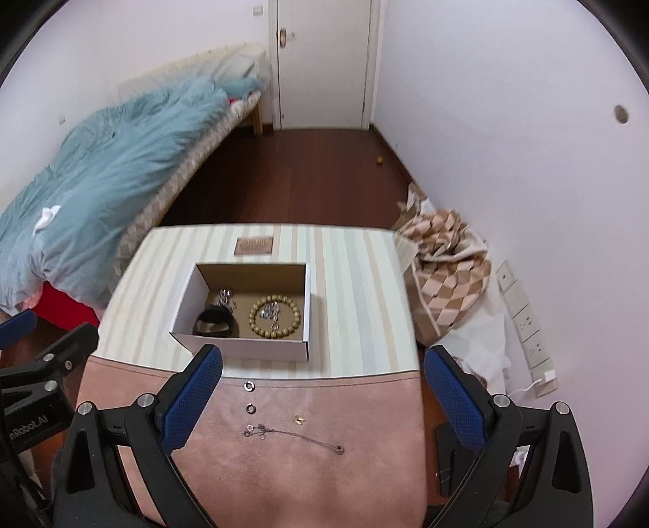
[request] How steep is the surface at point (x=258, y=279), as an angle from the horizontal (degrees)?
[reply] 86
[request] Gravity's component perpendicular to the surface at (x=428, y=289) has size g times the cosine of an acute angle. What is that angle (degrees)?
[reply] 15
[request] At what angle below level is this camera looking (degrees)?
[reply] 49
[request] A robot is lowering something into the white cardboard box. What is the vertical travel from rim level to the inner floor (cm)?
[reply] 7.0
